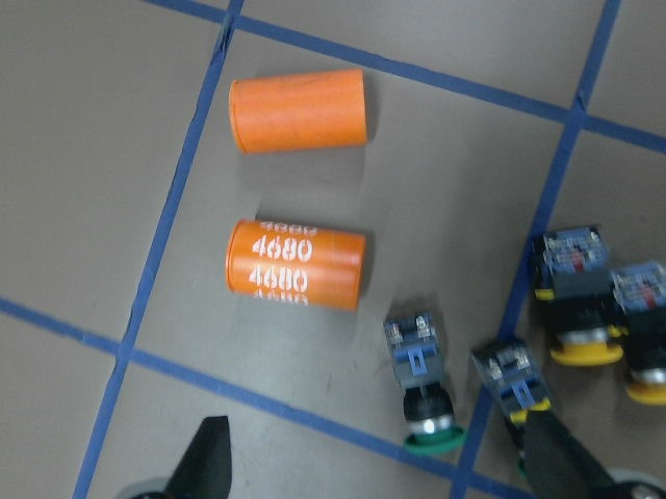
fingertip centering move for the orange cylinder at pixel (310, 109) (m; positive means right and down) ... [-0.028, -0.127]
